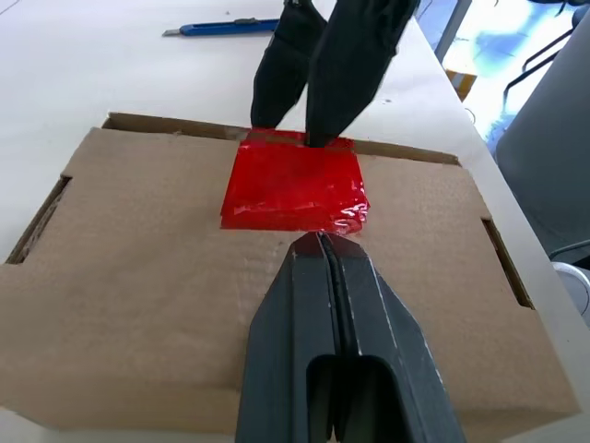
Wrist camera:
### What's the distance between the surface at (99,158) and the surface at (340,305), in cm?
around 10.6cm

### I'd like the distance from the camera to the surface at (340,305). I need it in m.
around 0.064m

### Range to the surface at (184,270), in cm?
around 10.2cm

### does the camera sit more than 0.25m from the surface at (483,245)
no

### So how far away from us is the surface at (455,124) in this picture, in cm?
around 33.2cm

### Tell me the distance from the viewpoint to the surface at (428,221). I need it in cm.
around 12.7cm

